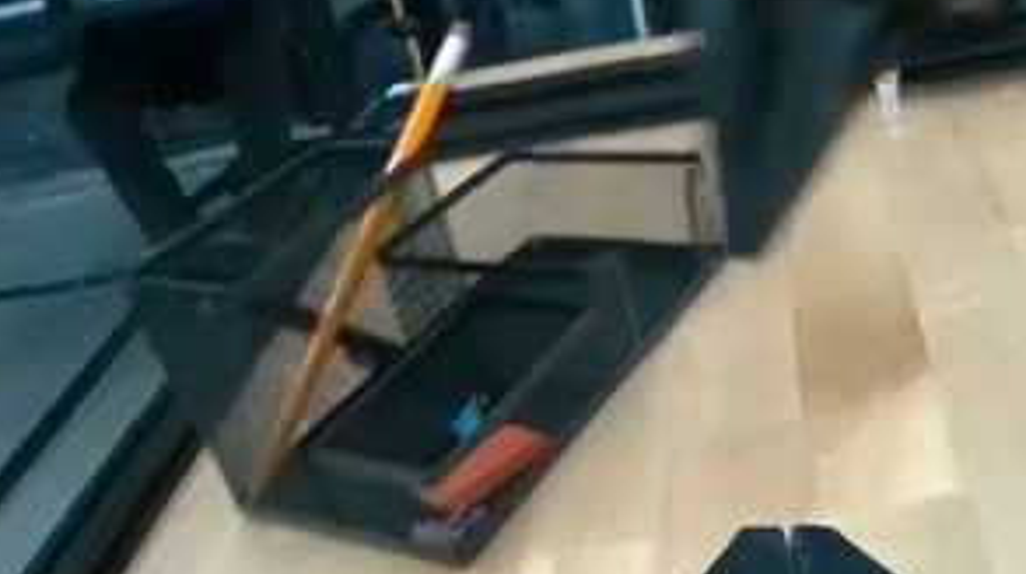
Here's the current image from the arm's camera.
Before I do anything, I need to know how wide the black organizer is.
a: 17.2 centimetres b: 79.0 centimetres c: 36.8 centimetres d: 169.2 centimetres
a

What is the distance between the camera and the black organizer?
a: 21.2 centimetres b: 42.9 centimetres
b

